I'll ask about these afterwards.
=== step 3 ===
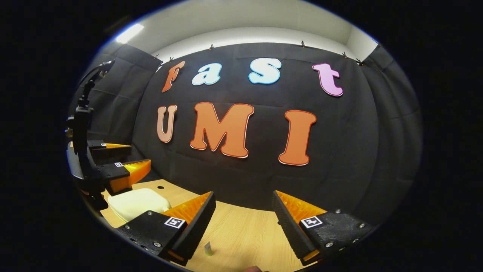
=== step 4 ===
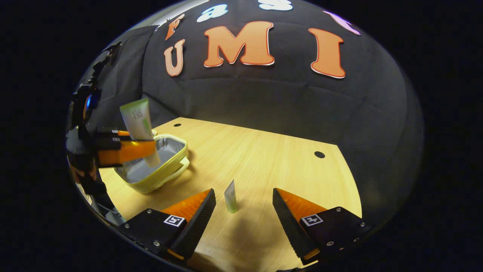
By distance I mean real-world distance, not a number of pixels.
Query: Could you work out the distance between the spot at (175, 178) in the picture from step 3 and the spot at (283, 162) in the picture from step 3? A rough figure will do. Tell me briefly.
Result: I get 77 centimeters.
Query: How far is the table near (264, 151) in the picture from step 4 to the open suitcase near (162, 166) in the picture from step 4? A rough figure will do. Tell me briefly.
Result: It's about 39 centimeters.
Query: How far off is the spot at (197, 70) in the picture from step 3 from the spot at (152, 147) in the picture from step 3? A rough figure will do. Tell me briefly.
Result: ~81 centimeters
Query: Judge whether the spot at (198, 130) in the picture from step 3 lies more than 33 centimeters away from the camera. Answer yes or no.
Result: Yes.
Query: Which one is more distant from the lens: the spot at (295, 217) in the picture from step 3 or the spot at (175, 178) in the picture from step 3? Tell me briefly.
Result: The spot at (175, 178) in the picture from step 3.
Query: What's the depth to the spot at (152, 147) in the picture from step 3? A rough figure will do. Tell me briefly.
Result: Close to 84 centimeters.
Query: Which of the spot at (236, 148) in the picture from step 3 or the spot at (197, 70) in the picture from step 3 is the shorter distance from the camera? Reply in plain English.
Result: Going with the spot at (236, 148) in the picture from step 3.
